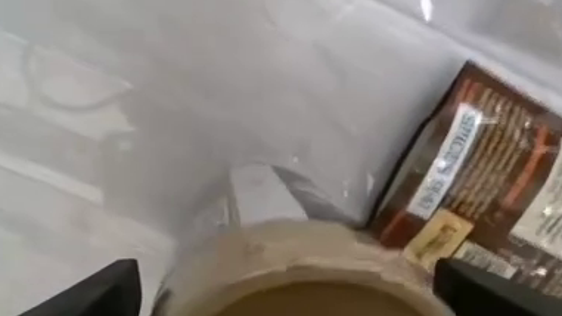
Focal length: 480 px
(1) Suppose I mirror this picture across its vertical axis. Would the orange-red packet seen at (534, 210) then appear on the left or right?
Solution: left
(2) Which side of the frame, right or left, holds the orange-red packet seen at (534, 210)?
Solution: right
